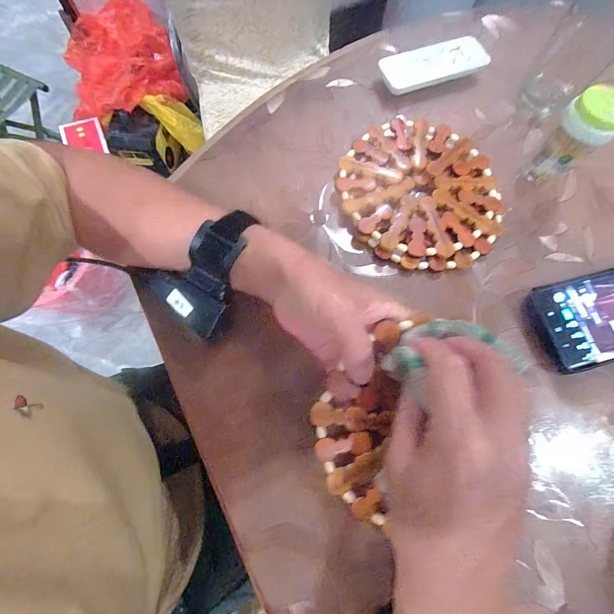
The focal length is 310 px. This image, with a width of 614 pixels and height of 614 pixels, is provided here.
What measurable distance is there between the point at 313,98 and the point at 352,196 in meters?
0.138

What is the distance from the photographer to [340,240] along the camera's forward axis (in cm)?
30.7

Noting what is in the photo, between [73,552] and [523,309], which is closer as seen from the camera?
[73,552]

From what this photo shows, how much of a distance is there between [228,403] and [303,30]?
3.173ft

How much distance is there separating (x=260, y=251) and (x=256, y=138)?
0.581 ft

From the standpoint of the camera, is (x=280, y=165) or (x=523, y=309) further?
(x=280, y=165)

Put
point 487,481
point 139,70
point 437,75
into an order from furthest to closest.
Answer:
point 139,70
point 437,75
point 487,481

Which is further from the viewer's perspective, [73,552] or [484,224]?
[484,224]

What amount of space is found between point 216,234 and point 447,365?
7.02 inches

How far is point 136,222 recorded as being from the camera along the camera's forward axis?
0.248 m

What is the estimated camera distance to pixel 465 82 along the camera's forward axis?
0.371 meters

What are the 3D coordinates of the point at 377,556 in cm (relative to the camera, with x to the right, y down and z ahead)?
(5.2, 18.4, 22.5)

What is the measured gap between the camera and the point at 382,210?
0.990 feet

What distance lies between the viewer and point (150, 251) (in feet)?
0.842

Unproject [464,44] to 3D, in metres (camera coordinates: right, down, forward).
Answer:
(0.187, -0.311, 0.362)

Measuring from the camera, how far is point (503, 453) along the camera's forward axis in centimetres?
14.4

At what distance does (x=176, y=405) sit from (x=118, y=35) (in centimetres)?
122.5

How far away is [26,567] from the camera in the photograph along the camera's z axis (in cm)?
16.2

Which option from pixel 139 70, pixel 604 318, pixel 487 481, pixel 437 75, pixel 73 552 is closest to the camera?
pixel 487 481

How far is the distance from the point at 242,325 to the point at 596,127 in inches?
13.94

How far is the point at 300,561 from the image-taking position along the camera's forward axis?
22.7 centimetres

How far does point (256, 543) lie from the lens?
0.742 feet

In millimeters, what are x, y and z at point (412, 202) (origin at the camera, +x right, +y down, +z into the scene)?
(106, -105, 307)
